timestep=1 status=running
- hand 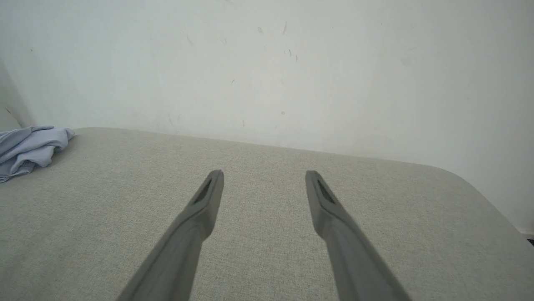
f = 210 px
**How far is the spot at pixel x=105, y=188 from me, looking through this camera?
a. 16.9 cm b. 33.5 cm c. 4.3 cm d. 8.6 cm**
b

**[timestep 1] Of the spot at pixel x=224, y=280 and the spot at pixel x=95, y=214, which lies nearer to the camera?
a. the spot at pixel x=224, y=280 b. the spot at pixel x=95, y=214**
a

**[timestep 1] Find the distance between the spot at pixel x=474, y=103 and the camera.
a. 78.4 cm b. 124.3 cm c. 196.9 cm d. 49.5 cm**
d

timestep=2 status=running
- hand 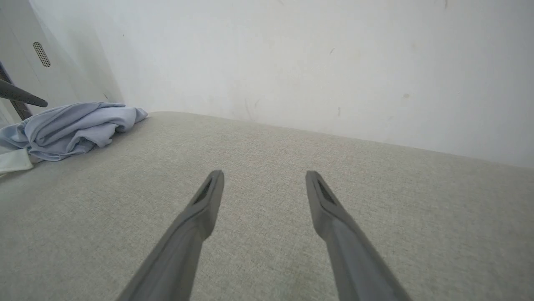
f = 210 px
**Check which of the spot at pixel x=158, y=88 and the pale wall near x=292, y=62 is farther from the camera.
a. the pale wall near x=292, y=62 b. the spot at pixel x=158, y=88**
b

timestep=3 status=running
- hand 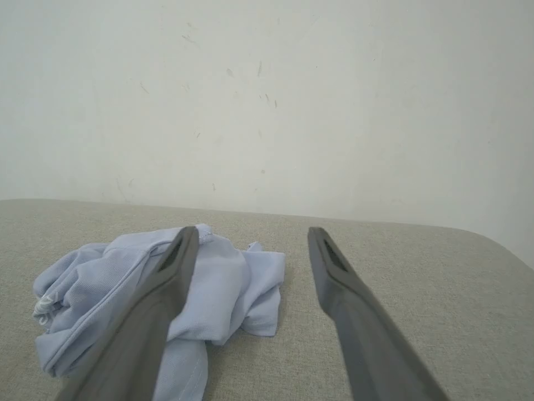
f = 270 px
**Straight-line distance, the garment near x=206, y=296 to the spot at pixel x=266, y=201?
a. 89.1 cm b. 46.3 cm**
b

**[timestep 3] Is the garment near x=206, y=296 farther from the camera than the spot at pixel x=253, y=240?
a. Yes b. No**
b

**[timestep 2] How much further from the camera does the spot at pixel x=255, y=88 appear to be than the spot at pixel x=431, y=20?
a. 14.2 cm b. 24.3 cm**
b

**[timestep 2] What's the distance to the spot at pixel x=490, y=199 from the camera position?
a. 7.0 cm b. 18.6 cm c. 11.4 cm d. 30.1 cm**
b

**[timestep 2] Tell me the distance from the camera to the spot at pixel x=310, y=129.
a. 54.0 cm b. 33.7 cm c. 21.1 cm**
a

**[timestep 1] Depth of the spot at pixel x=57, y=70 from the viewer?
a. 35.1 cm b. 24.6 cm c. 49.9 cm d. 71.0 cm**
d

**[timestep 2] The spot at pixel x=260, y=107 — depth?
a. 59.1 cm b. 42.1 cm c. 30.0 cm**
a

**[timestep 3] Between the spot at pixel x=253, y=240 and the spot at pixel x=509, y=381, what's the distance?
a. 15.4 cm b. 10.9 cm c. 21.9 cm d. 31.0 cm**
d

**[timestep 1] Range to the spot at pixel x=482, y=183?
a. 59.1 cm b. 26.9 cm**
a

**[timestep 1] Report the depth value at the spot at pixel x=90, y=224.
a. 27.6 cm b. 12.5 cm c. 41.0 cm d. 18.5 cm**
a

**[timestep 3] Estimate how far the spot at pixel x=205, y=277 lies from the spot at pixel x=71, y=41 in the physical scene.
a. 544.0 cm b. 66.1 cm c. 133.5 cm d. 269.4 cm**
b

